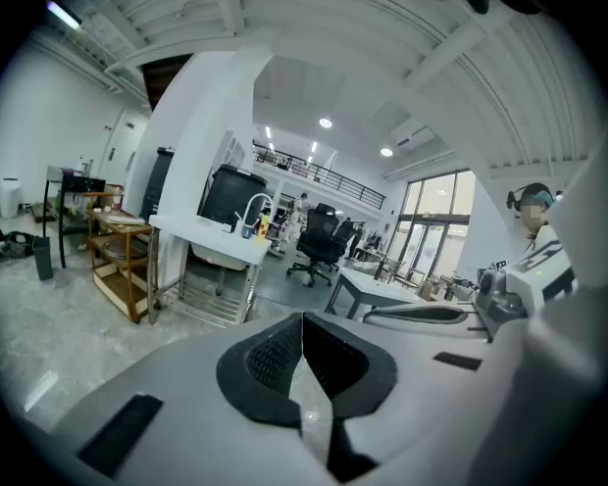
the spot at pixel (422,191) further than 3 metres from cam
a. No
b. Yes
b. Yes
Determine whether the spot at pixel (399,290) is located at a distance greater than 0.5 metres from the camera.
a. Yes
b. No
a. Yes
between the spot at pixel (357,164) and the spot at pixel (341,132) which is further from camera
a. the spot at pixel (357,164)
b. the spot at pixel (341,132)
a. the spot at pixel (357,164)
